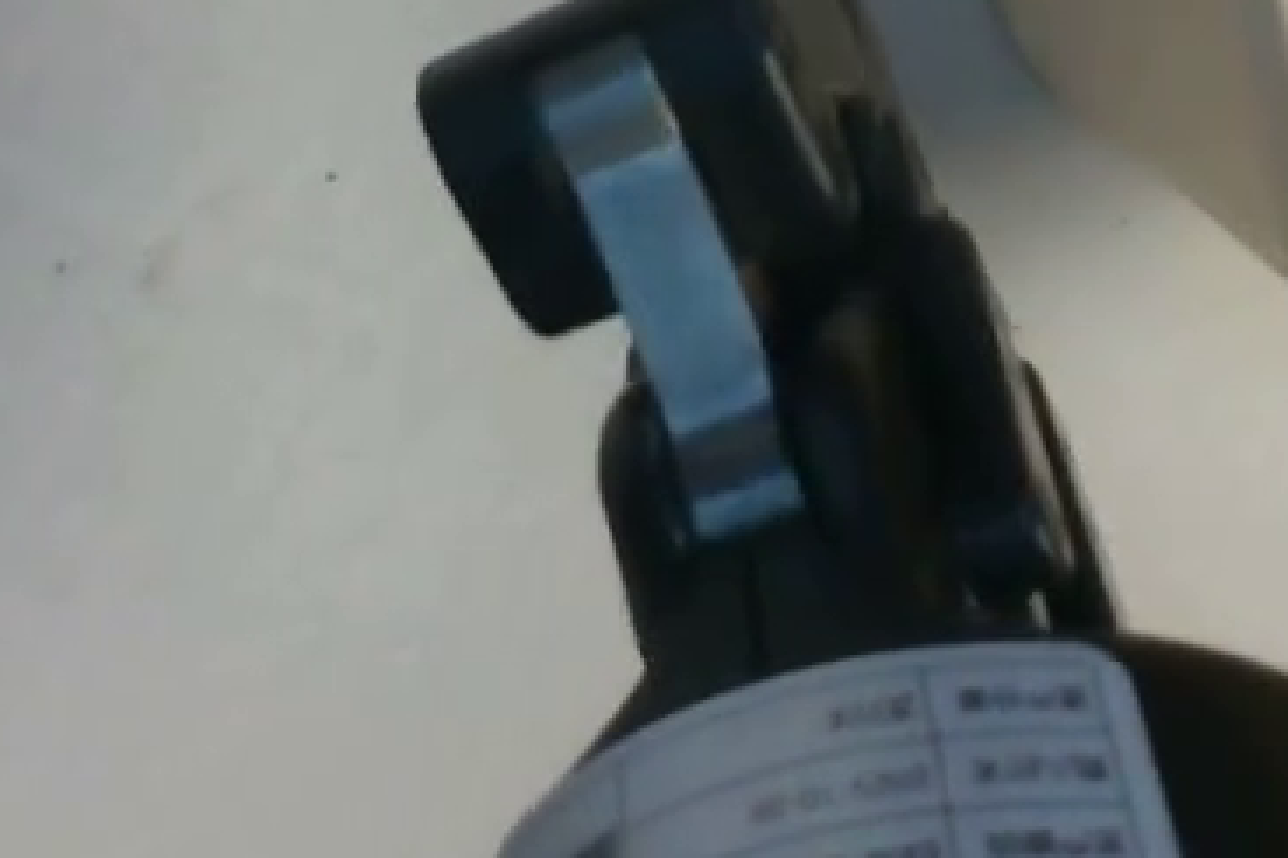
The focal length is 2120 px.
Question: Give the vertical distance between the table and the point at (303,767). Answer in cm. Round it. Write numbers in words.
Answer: zero centimetres

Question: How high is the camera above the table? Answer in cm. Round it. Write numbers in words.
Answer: thirty-five centimetres

